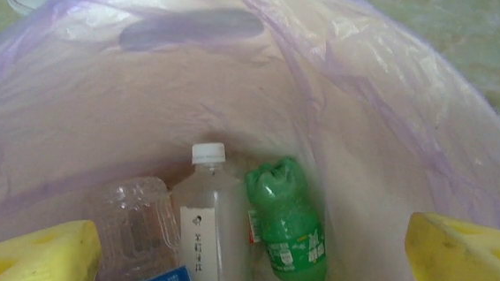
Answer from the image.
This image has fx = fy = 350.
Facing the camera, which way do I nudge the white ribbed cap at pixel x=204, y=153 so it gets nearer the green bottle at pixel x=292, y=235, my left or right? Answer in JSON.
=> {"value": "left"}
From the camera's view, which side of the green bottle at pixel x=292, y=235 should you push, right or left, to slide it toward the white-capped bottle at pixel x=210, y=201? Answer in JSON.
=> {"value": "right"}
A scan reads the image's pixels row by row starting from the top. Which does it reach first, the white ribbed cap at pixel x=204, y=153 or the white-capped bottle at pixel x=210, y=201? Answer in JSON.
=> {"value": "the white ribbed cap"}
